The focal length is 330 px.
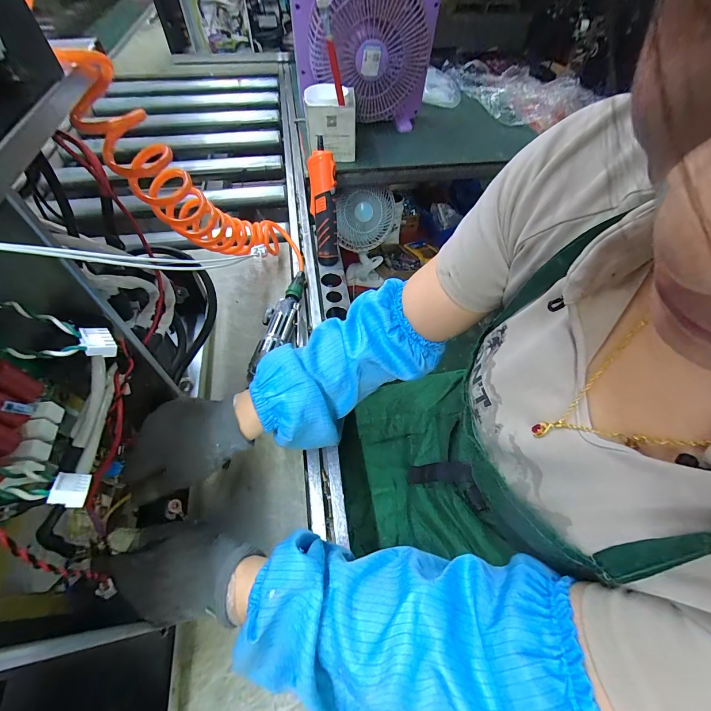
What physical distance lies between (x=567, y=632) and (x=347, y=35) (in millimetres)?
966

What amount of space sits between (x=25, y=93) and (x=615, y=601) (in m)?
0.472

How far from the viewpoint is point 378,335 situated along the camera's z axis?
0.338m

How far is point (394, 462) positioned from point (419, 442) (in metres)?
0.061

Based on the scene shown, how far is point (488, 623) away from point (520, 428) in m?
0.121

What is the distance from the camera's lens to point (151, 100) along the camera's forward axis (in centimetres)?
100.0

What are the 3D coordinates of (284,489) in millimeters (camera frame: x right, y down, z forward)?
(-84, 160, 391)

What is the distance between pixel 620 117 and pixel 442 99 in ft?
3.510

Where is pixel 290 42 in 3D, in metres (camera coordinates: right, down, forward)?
(-0.237, -1.137, 1.195)

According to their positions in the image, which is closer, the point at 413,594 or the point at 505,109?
the point at 413,594

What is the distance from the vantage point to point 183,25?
1.105 meters

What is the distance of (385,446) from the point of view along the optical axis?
0.548 meters

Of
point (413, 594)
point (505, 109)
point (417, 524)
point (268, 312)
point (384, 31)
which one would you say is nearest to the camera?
point (413, 594)

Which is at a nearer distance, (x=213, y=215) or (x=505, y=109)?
(x=213, y=215)

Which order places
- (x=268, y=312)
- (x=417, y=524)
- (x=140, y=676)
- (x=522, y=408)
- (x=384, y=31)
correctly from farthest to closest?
(x=384, y=31) → (x=268, y=312) → (x=417, y=524) → (x=140, y=676) → (x=522, y=408)

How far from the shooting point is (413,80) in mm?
783

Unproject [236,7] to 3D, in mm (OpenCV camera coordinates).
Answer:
(-400, -1171, 1107)

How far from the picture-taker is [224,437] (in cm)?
31.2

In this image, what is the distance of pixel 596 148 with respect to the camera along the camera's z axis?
198mm

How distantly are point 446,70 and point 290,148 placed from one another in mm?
586

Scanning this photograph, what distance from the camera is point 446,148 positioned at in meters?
0.868

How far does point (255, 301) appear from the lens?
1.861ft

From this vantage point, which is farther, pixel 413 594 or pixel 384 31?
pixel 384 31
